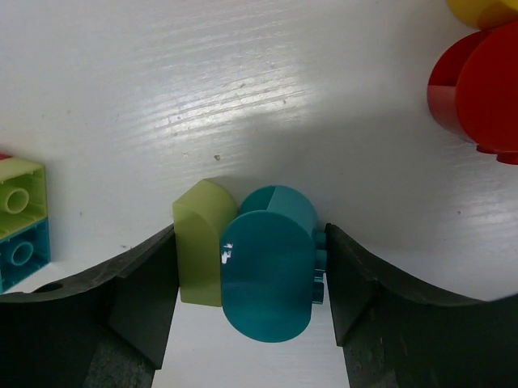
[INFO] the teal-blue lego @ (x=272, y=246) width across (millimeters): 40
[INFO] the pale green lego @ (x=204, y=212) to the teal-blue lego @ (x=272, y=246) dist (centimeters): 3
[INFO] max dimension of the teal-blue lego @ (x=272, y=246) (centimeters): 7
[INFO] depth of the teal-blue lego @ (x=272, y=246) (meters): 0.12
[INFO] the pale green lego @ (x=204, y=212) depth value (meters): 0.13
